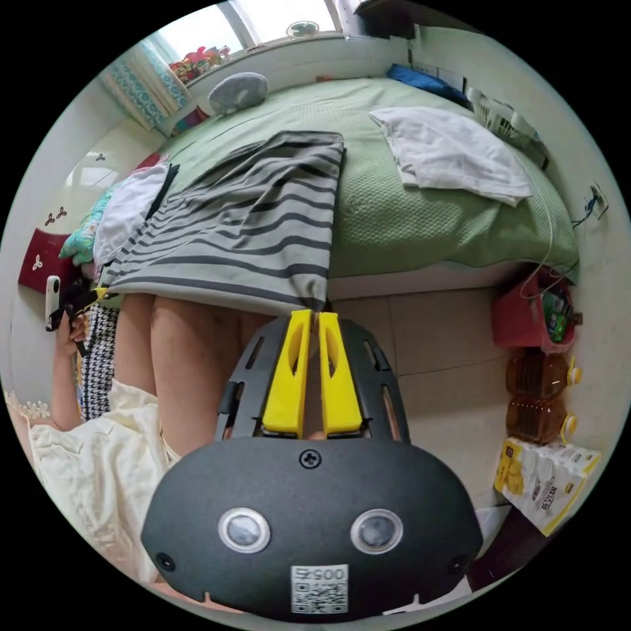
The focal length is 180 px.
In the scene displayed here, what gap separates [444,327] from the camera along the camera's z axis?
0.58 m

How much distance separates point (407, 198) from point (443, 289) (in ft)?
1.68

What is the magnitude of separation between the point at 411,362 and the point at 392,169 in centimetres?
57.1

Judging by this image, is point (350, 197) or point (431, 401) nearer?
point (350, 197)

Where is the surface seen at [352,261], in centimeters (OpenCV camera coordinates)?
(5.6, -9.4, 28.8)

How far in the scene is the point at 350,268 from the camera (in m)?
0.30

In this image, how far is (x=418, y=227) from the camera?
0.24 m

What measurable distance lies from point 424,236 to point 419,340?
0.45 metres

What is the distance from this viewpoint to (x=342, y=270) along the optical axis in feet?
1.00

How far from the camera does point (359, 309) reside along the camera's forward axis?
2.191ft

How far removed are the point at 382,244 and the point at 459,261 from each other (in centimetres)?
15.5

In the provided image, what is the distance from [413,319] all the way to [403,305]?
0.206 feet

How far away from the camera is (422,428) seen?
520 millimetres

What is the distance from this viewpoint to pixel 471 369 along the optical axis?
0.53m

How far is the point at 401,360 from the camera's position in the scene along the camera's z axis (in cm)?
59.5

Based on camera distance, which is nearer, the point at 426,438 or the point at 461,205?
the point at 461,205

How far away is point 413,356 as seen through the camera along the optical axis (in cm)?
58.8

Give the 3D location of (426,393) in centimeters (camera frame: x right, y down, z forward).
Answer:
(38.0, 25.8, 54.7)

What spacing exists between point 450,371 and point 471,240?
1.662ft

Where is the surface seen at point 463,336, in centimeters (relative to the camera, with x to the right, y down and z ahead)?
(54.5, 6.5, 55.9)

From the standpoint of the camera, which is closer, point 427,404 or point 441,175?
point 441,175
